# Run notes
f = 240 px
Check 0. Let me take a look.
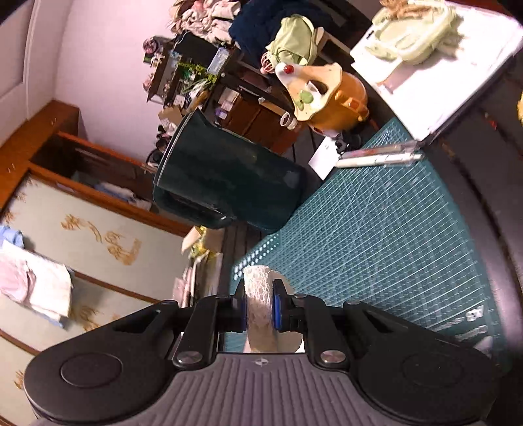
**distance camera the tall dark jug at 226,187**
~0.39 metres

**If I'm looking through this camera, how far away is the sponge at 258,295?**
~0.11 metres

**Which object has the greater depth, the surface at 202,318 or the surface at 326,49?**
the surface at 326,49

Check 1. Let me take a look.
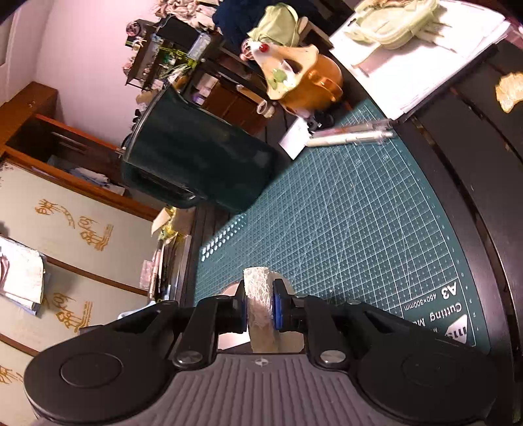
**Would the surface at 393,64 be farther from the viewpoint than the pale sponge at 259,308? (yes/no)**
yes

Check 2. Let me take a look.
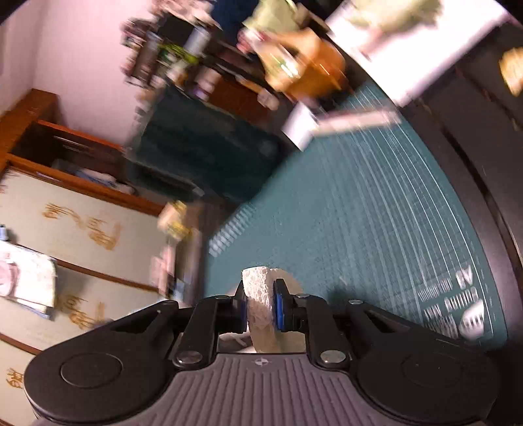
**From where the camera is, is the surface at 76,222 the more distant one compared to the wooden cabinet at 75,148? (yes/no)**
no

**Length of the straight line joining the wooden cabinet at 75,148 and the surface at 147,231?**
~1.52 metres

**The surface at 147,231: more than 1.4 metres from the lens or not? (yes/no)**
yes

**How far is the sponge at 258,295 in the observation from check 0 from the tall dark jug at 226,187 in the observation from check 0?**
~0.30 metres

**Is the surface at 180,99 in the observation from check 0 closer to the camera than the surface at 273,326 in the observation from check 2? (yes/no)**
no

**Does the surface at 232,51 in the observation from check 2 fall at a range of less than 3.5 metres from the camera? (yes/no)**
yes

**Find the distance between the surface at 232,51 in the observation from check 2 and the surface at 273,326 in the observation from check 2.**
~2.11 metres

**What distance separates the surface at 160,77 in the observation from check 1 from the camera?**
~1.79 metres

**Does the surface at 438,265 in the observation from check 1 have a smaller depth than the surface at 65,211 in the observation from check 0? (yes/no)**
yes

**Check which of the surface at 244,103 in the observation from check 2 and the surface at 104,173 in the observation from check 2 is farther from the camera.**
the surface at 104,173 in the observation from check 2

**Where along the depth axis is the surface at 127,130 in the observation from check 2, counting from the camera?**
~2.26 metres

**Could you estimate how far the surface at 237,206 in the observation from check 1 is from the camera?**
~0.43 metres

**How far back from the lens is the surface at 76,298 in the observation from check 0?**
~1.35 metres

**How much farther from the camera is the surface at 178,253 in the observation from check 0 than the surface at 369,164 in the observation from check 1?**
1.86 metres

